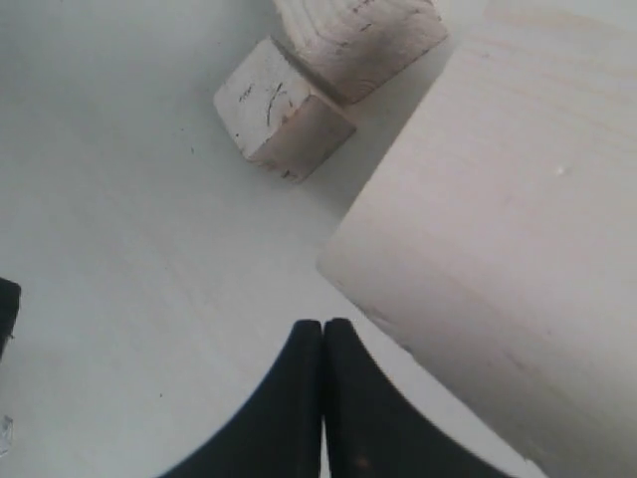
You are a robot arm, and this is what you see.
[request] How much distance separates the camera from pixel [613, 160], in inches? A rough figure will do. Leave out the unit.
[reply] 4
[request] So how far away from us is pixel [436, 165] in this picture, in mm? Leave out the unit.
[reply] 114
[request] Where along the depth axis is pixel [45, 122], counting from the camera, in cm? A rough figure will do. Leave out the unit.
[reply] 37
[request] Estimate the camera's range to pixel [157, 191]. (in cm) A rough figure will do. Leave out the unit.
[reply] 29
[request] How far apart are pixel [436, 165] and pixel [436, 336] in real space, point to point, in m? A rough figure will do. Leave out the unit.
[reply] 0.04
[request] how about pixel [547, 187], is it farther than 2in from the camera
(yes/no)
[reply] Yes.
